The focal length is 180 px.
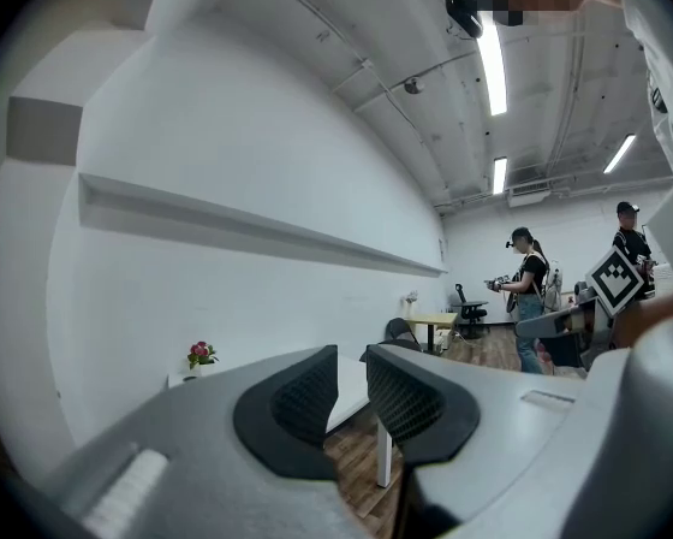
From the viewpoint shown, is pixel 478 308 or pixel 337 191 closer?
pixel 337 191

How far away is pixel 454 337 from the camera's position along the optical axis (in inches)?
119.17

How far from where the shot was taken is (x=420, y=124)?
193.3 centimetres

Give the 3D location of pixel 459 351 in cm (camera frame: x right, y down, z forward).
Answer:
(198.6, 139.1, 247.3)

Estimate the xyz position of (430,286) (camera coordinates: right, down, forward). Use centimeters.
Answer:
(181.8, 35.7, 323.7)

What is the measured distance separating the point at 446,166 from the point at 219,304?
389.1 cm

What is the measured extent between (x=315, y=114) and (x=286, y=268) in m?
1.223

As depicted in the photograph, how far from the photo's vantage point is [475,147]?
2.158 metres

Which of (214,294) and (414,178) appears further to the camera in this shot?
(414,178)

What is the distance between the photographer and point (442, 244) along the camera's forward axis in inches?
157.94

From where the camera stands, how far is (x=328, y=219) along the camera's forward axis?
116.2cm

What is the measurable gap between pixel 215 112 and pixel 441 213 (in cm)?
514.3

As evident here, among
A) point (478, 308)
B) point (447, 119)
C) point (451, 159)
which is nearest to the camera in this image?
point (447, 119)

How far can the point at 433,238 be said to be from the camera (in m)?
3.293

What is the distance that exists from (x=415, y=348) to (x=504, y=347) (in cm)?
243.6

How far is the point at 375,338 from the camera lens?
170.2 cm

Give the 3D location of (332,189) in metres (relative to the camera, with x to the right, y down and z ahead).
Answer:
(-0.036, -0.571, 1.223)

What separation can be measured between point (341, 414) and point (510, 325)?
5064 mm

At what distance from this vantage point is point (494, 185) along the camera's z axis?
2398 mm

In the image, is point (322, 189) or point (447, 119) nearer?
point (322, 189)

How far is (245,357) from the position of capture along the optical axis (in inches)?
33.55

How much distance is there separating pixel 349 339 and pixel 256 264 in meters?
0.932

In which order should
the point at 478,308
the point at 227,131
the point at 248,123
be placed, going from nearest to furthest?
1. the point at 227,131
2. the point at 248,123
3. the point at 478,308
